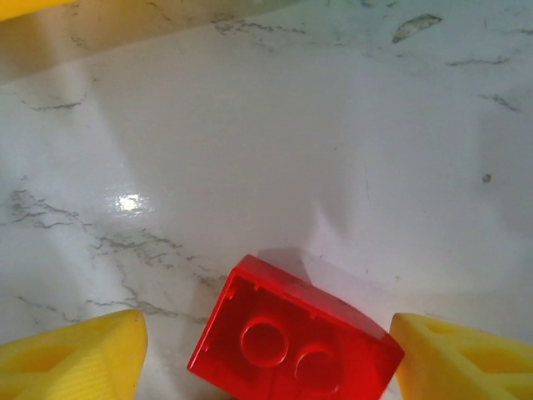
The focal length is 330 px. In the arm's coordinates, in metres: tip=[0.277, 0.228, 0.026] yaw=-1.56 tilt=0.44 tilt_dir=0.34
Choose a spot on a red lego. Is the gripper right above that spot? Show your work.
Red lego: pixel (280, 339)
Going straight down, the gripper lands at: (268, 329)
Error right in the image ≈ 0.004 m
Error up in the image ≈ 0.001 m
Image right, in the arm's axes = (cos(yaw), sin(yaw)) = (cos(-1.56), sin(-1.56)) = (0.011, -1.000)
Image up, in the arm's axes = (-sin(yaw), cos(yaw)) = (1.000, 0.011)
Move = error right · image right + error up · image up = 0.004 · (0.011, -1.000) + 0.001 · (1.000, 0.011) = (0.001, -0.004) m
Goal = tip + move = (0.277, 0.228) + (0.001, -0.004) = (0.278, 0.224) m
Length of the move = √(0.001² + (-0.004)²) = 0.004 m
Lined up (within 0.02 m)? 0.004 < 0.02, so yes
